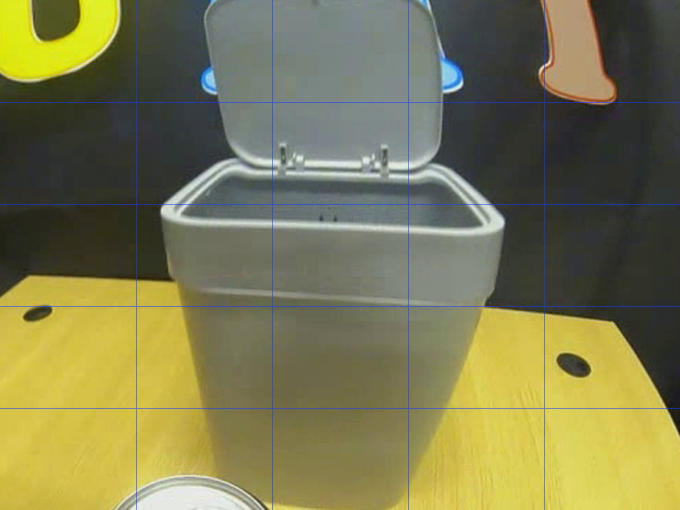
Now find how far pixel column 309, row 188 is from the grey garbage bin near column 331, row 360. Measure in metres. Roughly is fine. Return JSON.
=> {"value_m": 0.20}
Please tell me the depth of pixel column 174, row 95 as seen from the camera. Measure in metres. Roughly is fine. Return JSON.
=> {"value_m": 0.57}
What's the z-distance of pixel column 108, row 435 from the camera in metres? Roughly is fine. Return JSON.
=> {"value_m": 0.37}
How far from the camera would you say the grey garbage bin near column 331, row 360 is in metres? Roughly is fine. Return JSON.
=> {"value_m": 0.25}
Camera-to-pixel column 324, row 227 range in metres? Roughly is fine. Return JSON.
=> {"value_m": 0.22}
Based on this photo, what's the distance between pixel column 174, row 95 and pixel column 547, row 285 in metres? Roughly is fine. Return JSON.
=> {"value_m": 0.66}
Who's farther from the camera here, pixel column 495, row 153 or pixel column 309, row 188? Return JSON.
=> {"value": "pixel column 495, row 153"}
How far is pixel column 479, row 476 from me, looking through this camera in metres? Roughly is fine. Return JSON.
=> {"value_m": 0.38}
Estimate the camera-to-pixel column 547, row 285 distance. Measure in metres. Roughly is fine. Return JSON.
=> {"value_m": 0.70}
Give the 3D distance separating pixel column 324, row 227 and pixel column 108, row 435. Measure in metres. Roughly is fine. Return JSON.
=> {"value_m": 0.34}
